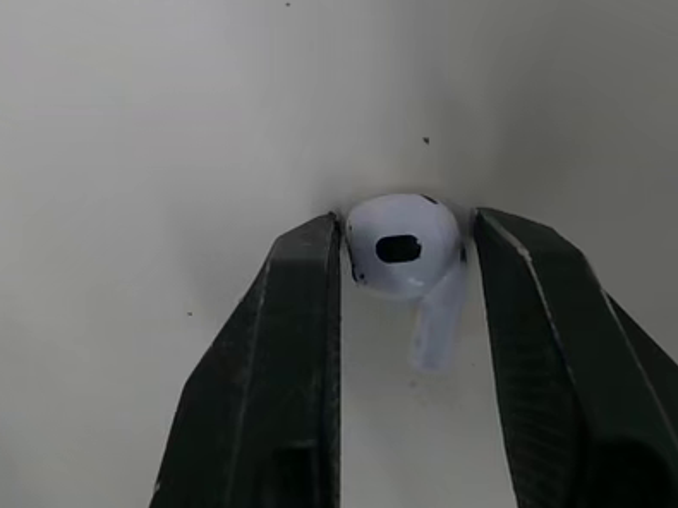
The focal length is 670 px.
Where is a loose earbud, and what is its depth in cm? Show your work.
Pixel: (404, 254)
Endpoints: (372, 291), (464, 272)
Size in pixels = sqrt((464 - 372)^2 + (291 - 272)^2) = 94 px
True size ≈ 1.5 cm
Depth = focal length * true size / size in pixels = 670 * 1.5 / 94 = 10.7 cm
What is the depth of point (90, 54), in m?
0.096
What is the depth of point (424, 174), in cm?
10.1
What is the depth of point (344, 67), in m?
0.094
